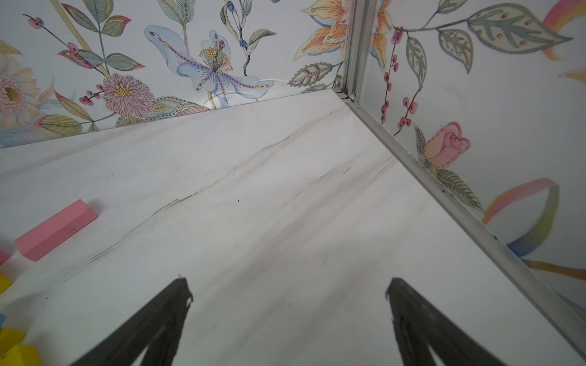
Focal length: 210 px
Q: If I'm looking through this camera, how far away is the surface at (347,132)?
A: About 329 mm
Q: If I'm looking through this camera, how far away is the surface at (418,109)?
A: About 330 mm
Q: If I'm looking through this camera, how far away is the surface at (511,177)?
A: About 223 mm
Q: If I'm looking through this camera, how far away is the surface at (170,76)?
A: About 415 mm
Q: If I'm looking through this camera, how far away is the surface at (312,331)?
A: About 153 mm
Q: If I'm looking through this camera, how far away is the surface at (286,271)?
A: About 185 mm
